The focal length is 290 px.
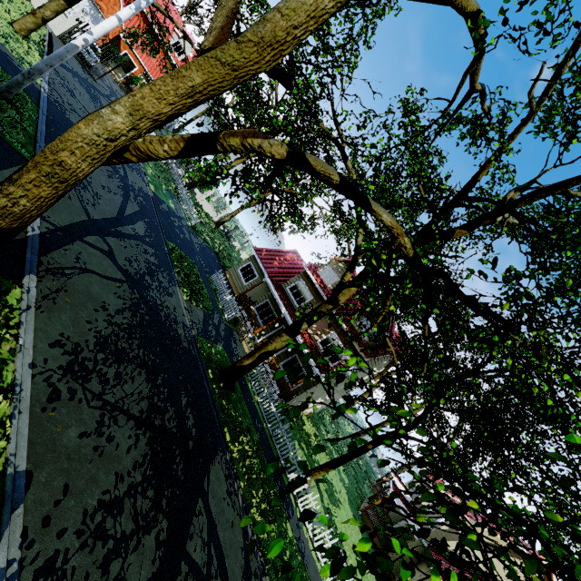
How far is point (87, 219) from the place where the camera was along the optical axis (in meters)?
10.3

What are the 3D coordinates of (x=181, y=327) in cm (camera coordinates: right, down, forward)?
(-468, 157, 1242)

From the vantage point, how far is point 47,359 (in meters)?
5.98

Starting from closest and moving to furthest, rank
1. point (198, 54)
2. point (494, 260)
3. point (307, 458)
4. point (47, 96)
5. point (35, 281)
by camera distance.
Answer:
point (198, 54)
point (494, 260)
point (35, 281)
point (47, 96)
point (307, 458)

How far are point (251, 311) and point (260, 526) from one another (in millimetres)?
18041

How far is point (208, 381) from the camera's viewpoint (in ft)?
39.0

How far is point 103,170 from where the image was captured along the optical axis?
14023 mm

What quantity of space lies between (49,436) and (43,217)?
6237mm

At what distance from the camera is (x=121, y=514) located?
18.4ft

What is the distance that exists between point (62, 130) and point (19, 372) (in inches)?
470

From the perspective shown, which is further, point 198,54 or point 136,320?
point 136,320

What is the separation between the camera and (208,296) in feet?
56.8

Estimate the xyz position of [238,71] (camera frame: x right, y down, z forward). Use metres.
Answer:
(-0.68, -2.84, 3.77)

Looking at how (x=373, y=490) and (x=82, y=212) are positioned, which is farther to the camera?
(x=373, y=490)

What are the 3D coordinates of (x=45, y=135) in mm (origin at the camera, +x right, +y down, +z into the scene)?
(-9211, -5828, 10938)

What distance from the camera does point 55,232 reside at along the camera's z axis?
838cm

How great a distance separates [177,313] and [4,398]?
7992 mm

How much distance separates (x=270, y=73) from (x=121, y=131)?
240cm

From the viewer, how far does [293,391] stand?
18172mm

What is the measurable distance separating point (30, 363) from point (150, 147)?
483 centimetres

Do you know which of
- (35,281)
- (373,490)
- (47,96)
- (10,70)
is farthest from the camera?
(373,490)

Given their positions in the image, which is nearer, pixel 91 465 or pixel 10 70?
pixel 91 465

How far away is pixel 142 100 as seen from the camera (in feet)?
12.2
